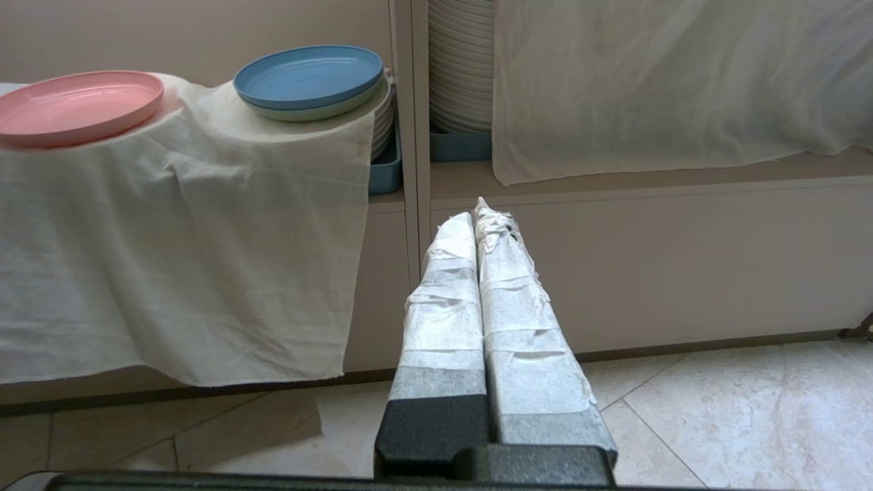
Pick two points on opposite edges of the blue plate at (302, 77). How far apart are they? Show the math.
True size ≈ 18.9 cm
Opposite edges: (235, 88), (382, 66)
Size in the image = √((382 − 235)² + (88 − 66)²) = 149 px
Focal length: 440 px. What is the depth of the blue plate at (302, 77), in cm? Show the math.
Depth = focal length × true size ÷ size in the image = 440 × 18.9 ÷ 149 = 55.8 cm
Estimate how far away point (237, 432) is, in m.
0.727
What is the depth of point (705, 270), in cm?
67.3
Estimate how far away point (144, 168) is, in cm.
49.8
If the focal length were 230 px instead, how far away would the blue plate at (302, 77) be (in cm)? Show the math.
Depth = focal length × true size ÷ size in the image = 230 × 18.9 ÷ 149 = 29.2 cm
